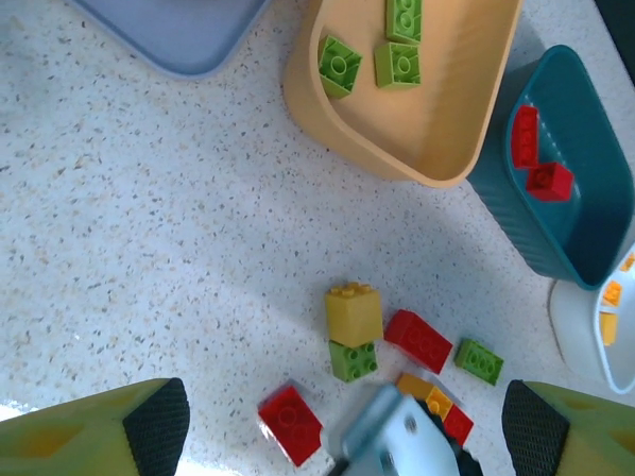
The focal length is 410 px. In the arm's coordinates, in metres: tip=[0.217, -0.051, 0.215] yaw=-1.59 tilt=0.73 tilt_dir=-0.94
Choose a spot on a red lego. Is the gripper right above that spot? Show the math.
Red lego: at (409, 332)
Spot straight below the gripper: (159, 288)
Offset right in the picture ≈ 0.194 m
Offset up in the picture ≈ -0.052 m
Picture right, in the arm's axes = (cos(yaw), sin(yaw)) = (cos(-1.59), sin(-1.59)) = (-0.019, -1.000)
Picture up, in the arm's axes = (-sin(yaw), cos(yaw)) = (1.000, -0.019)
Move = offset right × picture right + offset up × picture up = 0.194 × (-0.019, -1.000) + (-0.052) × (1.000, -0.019) = (-0.056, -0.193) m
Target = tip + move = (0.217, -0.051) + (-0.056, -0.193) = (0.161, -0.244) m
Length of the move = √((-0.056)² + (-0.193)²) = 0.201 m
Lined up (within 0.02 m)? 0.201 ≥ 0.02, so no
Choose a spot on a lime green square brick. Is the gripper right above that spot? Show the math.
Lime green square brick: at (475, 358)
Spot straight below the gripper: (159, 288)
Offset right in the picture ≈ 0.297 m
Offset up in the picture ≈ -0.097 m
Picture right, in the arm's axes = (cos(yaw), sin(yaw)) = (cos(-1.59), sin(-1.59)) = (-0.019, -1.000)
Picture up, in the arm's axes = (-sin(yaw), cos(yaw)) = (1.000, -0.019)
Move = offset right × picture right + offset up × picture up = 0.297 × (-0.019, -1.000) + (-0.097) × (1.000, -0.019) = (-0.103, -0.295) m
Target = tip + move = (0.217, -0.051) + (-0.103, -0.295) = (0.114, -0.346) m
Length of the move = √((-0.103)² + (-0.295)²) = 0.312 m
Lined up (within 0.02 m)? 0.312 ≥ 0.02, so no
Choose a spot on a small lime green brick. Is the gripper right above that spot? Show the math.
Small lime green brick: at (353, 363)
Spot straight below the gripper: (159, 288)
Offset right in the picture ≈ 0.137 m
Offset up in the picture ≈ -0.070 m
Picture right, in the arm's axes = (cos(yaw), sin(yaw)) = (cos(-1.59), sin(-1.59)) = (-0.019, -1.000)
Picture up, in the arm's axes = (-sin(yaw), cos(yaw)) = (1.000, -0.019)
Move = offset right × picture right + offset up × picture up = 0.137 × (-0.019, -1.000) + (-0.070) × (1.000, -0.019) = (-0.073, -0.136) m
Target = tip + move = (0.217, -0.051) + (-0.073, -0.136) = (0.144, -0.187) m
Length of the move = √((-0.073)² + (-0.136)²) = 0.154 m
Lined up (within 0.02 m)? 0.154 ≥ 0.02, so no
